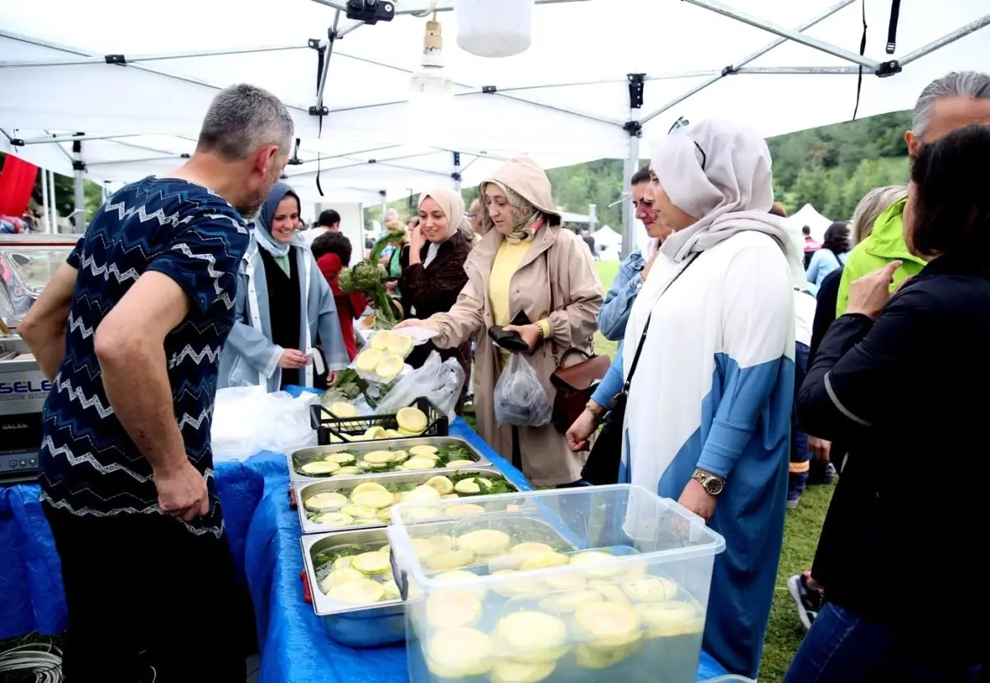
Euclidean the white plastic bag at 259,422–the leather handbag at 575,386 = 1.03 meters
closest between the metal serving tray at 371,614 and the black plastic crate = the metal serving tray
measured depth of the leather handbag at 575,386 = 2.74 meters
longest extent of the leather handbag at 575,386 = 0.28 meters
